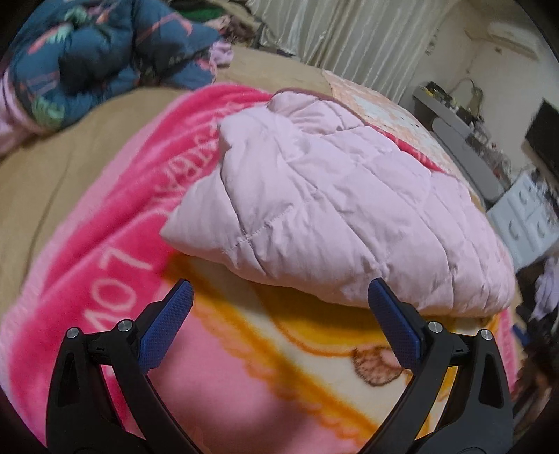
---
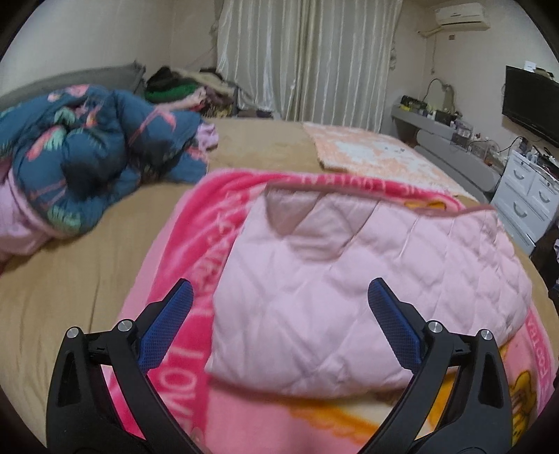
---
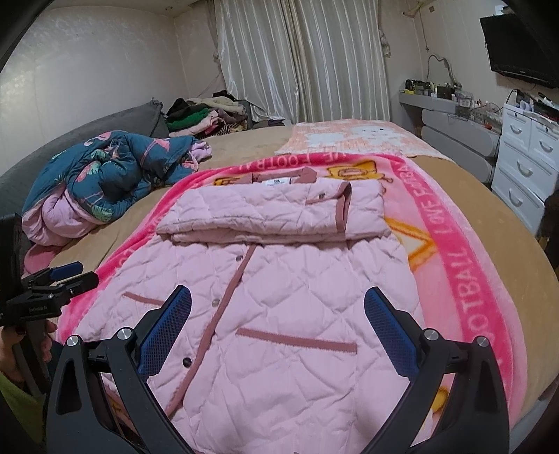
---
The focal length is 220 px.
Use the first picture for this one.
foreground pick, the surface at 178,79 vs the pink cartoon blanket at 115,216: pink cartoon blanket at 115,216
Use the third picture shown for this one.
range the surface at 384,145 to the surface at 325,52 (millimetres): 2096
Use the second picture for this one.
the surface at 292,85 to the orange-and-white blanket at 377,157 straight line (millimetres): 1740
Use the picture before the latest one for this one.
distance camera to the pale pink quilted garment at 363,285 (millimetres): 210
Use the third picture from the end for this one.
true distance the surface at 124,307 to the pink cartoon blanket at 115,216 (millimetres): 101
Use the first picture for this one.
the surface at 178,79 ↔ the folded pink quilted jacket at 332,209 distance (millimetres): 585
